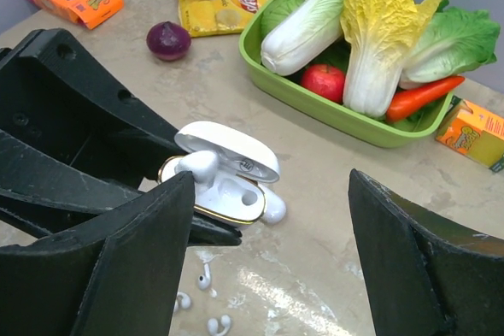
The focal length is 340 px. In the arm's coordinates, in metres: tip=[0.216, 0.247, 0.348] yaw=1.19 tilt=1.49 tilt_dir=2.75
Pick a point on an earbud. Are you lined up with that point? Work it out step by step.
Earbud: pixel (213, 325)
Where the gripper would land if it went straight down: (267, 198)
Gap right in the picture ≈ -0.041 m
Gap up in the picture ≈ -0.024 m
Picture right, in the arm's axes = (cos(yaw), sin(yaw)) = (cos(1.19), sin(1.19)) = (0.372, 0.928)
Picture up, in the arm's axes = (-sin(yaw), cos(yaw)) = (-0.928, 0.372)
Move = gap right · picture right + gap up · picture up = -0.041 · (0.372, 0.928) + (-0.024) · (-0.928, 0.372) = (0.007, -0.047) m
New position = tip + move = (0.216, 0.247) + (0.007, -0.047) = (0.223, 0.200) m
Distance to move = √(0.007² + (-0.047)²) = 0.048 m
Lined up (within 0.02 m)? 0.048 ≥ 0.02, so no
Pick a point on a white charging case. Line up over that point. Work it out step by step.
White charging case: pixel (234, 201)
Where the gripper would land if it went straight down: (267, 198)
Gap right in the picture ≈ -0.016 m
Gap up in the picture ≈ -0.002 m
Picture right, in the arm's axes = (cos(yaw), sin(yaw)) = (cos(1.19), sin(1.19)) = (0.372, 0.928)
Picture up, in the arm's axes = (-sin(yaw), cos(yaw)) = (-0.928, 0.372)
Move = gap right · picture right + gap up · picture up = -0.016 · (0.372, 0.928) + (-0.002) · (-0.928, 0.372) = (-0.004, -0.016) m
New position = tip + move = (0.216, 0.247) + (-0.004, -0.016) = (0.212, 0.231) m
Distance to move = √((-0.004)² + (-0.016)²) = 0.016 m
Lined up before the move (within 0.02 m)? 0.016 < 0.02, so yes
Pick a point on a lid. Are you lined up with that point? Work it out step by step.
Lid: pixel (245, 156)
Where the gripper would land if it went straight down: (267, 198)
Gap right in the picture ≈ -0.012 m
Gap up in the picture ≈ 0.010 m
Picture right, in the arm's axes = (cos(yaw), sin(yaw)) = (cos(1.19), sin(1.19)) = (0.372, 0.928)
Picture up, in the arm's axes = (-sin(yaw), cos(yaw)) = (-0.928, 0.372)
Move = gap right · picture right + gap up · picture up = -0.012 · (0.372, 0.928) + 0.010 · (-0.928, 0.372) = (-0.014, -0.007) m
New position = tip + move = (0.216, 0.247) + (-0.014, -0.007) = (0.202, 0.240) m
Distance to move = √((-0.014)² + (-0.007)²) = 0.016 m
Lined up (within 0.02 m)? 0.016 < 0.02, so yes
